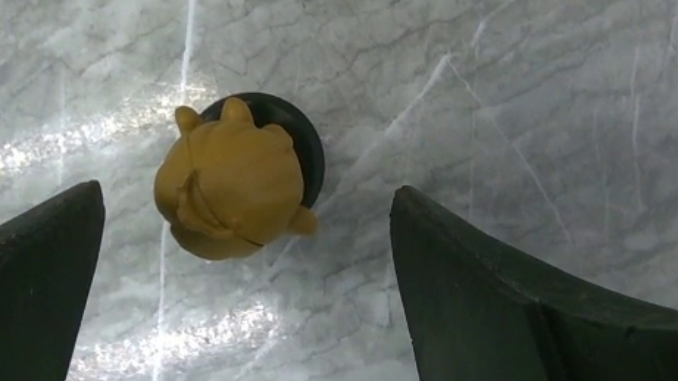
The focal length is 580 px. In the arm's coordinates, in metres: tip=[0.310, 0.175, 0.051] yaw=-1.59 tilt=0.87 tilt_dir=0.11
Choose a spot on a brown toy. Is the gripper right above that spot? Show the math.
Brown toy: at (230, 180)
Going straight down, the gripper lands at: (242, 201)
Gap right in the picture ≈ 0.000 m
Gap up in the picture ≈ 0.007 m
Picture right, in the arm's axes = (cos(yaw), sin(yaw)) = (cos(-1.59), sin(-1.59)) = (-0.019, -1.000)
Picture up, in the arm's axes = (-sin(yaw), cos(yaw)) = (1.000, -0.019)
Move = gap right · picture right + gap up · picture up = 0.000 · (-0.019, -1.000) + 0.007 · (1.000, -0.019) = (0.007, 0.000) m
New position = tip + move = (0.310, 0.175) + (0.007, 0.000) = (0.317, 0.175) m
Distance to move = √(0.007² + 0.000²) = 0.007 m
Lined up (within 0.02 m)? 0.007 < 0.02, so yes
